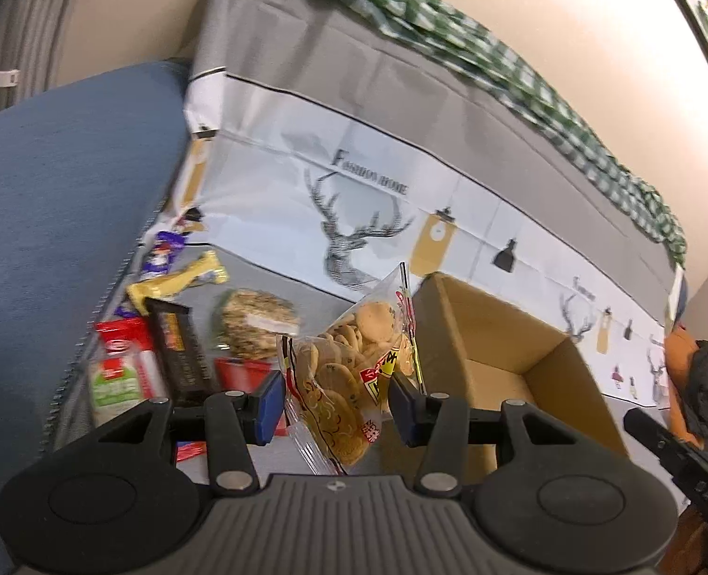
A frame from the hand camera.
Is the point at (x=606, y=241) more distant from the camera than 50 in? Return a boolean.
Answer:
false
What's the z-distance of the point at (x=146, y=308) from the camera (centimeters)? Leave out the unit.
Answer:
27.8
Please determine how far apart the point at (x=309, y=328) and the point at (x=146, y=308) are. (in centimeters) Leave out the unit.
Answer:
18.5
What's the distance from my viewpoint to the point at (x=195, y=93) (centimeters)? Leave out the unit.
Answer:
35.7
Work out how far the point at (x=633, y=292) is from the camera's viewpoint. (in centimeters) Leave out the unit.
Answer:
81.9
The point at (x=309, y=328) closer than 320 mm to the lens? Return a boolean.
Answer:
false
